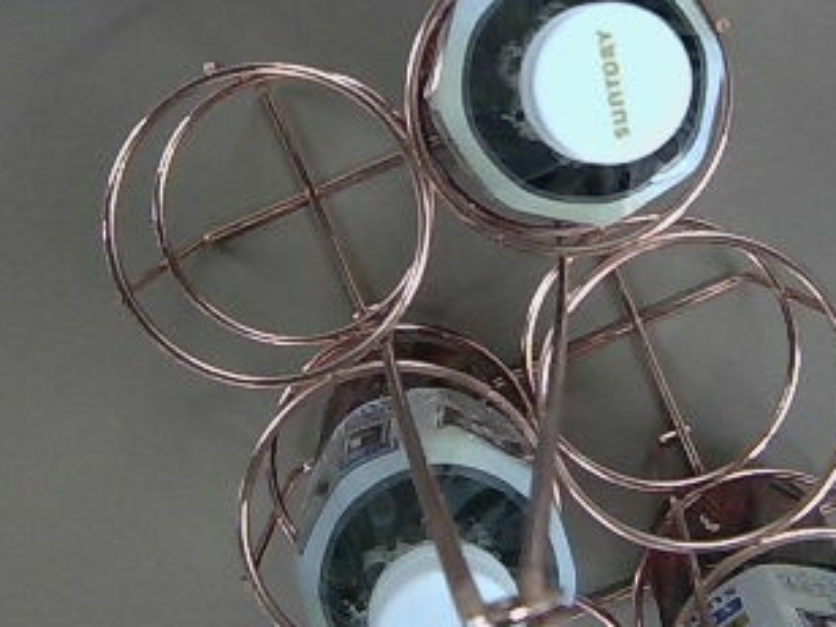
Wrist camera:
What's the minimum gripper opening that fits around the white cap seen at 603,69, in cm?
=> 3.6 cm.
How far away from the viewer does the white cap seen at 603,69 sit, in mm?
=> 267 mm.
